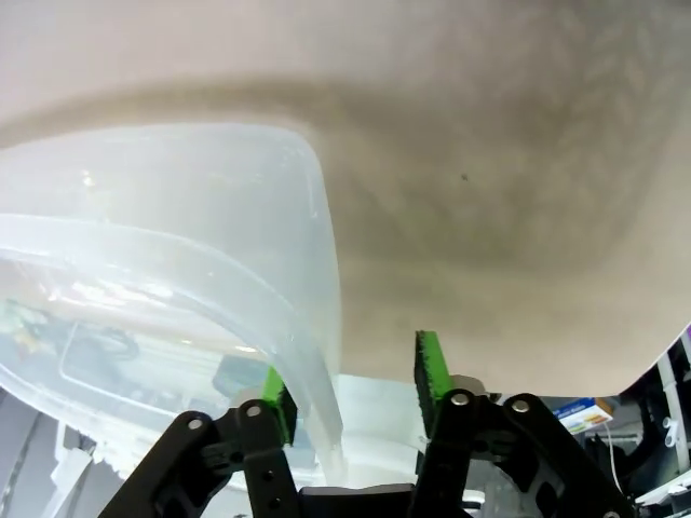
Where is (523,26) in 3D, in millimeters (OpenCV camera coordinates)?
(59, -80, 103)

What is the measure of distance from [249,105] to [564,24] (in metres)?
0.12

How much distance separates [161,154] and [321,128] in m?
0.08

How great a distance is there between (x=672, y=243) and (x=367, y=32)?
0.17 metres

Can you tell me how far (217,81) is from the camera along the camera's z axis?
136 mm

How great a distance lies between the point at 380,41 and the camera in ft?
0.39

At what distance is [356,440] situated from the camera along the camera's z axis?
1.116 ft

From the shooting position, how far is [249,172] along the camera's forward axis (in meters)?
0.16

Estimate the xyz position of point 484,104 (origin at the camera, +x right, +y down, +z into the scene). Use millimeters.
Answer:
(50, -58, 127)

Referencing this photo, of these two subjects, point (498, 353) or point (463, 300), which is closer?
point (463, 300)

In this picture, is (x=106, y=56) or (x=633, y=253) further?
(x=633, y=253)

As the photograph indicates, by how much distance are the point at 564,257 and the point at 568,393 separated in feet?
0.50

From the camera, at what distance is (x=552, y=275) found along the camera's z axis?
0.587 feet

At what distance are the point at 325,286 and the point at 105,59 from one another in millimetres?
157

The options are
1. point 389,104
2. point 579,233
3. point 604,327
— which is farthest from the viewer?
point 604,327

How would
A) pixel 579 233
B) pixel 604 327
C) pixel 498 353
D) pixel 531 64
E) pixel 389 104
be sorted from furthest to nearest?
pixel 498 353, pixel 604 327, pixel 579 233, pixel 389 104, pixel 531 64

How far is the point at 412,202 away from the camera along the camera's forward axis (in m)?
0.16

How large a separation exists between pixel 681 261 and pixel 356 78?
7.41 inches

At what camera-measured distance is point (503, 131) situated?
0.436ft

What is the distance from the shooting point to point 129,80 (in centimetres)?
13.9

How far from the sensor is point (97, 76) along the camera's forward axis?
138mm

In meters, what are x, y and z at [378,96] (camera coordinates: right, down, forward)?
(0.012, -0.062, 0.133)

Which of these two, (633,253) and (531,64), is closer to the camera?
(531,64)
